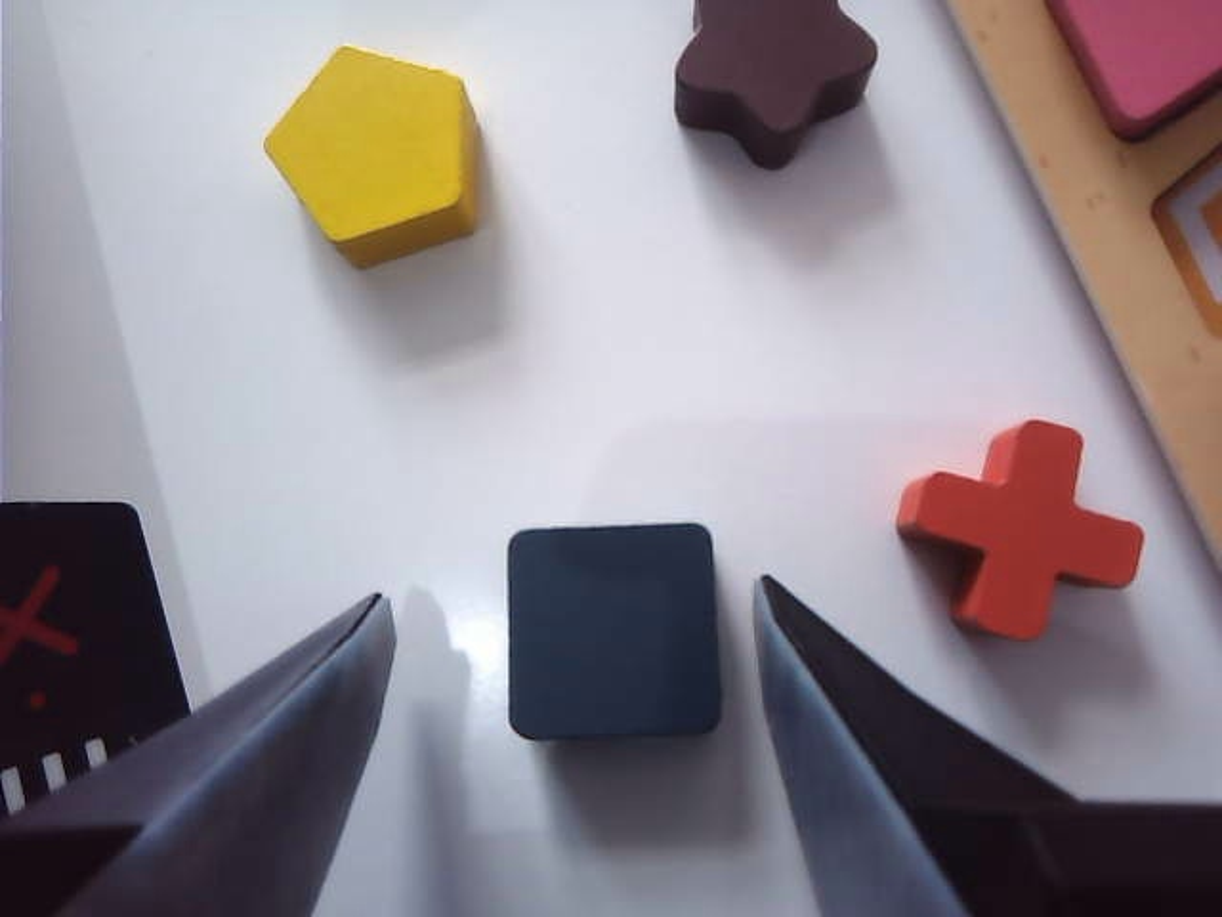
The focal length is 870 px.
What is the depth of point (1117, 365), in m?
0.15
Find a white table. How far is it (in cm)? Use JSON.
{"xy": [631, 344], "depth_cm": 15.5}
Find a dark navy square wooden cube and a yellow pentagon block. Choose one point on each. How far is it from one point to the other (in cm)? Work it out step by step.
Dark navy square wooden cube: at (611, 627), depth: about 13.6 cm
Yellow pentagon block: at (377, 151), depth: about 14.7 cm
Difference across the image: about 8.8 cm
Depth difference = 14.7 - 13.6 = 1.1 cm
Total distance = sqrt(difference across the image^2 + depth difference^2) = sqrt(8.8^2 + 1.1^2) = 8.9 cm
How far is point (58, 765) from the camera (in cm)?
19.4
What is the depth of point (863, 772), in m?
0.08
